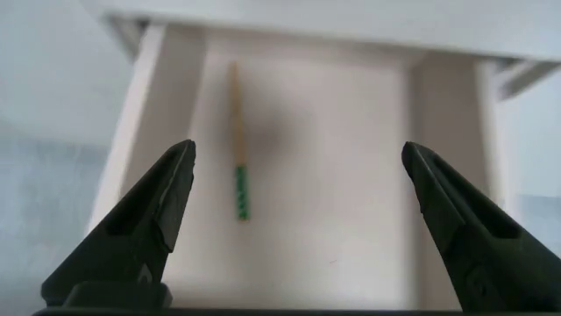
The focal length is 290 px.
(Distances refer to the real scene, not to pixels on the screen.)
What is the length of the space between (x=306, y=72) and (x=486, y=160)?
26.5cm

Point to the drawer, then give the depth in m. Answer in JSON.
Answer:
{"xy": [306, 105], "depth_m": 0.434}

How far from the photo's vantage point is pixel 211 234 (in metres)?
0.385

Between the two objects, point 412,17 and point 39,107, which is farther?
point 39,107

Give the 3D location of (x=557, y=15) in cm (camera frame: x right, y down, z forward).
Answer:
(22.2, -11.4, 22.7)

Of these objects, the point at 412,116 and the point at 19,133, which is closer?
the point at 412,116

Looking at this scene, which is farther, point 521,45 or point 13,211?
point 13,211

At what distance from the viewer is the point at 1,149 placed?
778mm

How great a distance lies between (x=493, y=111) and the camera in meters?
0.280

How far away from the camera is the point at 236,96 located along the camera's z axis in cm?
43.4

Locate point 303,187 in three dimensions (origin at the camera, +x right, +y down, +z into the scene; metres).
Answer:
(0.034, 0.042, 0.409)

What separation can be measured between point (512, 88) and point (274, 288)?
36.3 cm

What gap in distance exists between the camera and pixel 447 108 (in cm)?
33.3

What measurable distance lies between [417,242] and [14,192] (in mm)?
956

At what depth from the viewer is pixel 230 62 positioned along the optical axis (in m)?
0.443

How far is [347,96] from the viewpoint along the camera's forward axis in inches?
17.01

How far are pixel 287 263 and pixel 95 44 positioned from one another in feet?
1.105

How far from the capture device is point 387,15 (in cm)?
23.8
